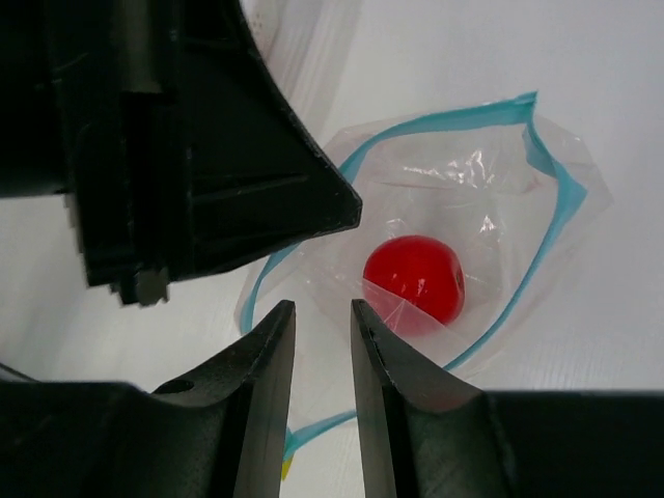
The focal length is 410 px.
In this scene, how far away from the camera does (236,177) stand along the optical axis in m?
0.124

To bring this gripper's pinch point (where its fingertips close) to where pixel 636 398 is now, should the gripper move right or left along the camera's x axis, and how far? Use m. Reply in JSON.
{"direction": "right", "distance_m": 0.029}

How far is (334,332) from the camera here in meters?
0.368

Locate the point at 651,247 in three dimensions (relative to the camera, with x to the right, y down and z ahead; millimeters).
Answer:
(249, -4, 313)

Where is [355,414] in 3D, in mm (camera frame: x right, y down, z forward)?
(20, 138, 345)

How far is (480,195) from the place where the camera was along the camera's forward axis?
362mm

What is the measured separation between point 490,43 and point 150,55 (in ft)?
1.339

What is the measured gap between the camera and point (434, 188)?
376 millimetres

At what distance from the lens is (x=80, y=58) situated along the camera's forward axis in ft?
0.238

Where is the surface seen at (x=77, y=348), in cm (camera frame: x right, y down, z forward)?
(-28.3, 10.6, 44.6)

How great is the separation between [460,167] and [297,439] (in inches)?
11.21

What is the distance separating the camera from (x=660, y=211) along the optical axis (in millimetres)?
318

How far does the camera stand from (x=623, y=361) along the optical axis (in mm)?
299

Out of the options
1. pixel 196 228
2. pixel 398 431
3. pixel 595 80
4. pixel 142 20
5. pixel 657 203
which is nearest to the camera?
pixel 398 431

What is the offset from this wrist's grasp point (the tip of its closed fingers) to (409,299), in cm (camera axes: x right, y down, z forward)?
(6.2, 1.5, 15.8)

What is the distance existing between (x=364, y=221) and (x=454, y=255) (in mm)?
95

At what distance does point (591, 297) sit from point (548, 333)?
44 millimetres

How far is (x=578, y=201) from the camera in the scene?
337mm

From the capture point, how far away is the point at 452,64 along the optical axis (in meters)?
0.404

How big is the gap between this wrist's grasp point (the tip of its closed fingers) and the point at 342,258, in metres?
0.235

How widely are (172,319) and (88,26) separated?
385 millimetres

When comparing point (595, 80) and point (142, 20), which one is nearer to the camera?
point (142, 20)

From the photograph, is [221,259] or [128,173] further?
[221,259]

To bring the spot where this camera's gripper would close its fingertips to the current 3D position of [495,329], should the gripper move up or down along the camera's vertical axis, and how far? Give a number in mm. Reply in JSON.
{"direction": "down", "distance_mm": 42}

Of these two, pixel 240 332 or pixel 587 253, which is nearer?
pixel 587 253

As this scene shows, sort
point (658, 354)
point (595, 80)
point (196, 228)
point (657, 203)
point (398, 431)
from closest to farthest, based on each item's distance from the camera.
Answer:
point (398, 431) → point (196, 228) → point (658, 354) → point (657, 203) → point (595, 80)

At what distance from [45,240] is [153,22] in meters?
0.531
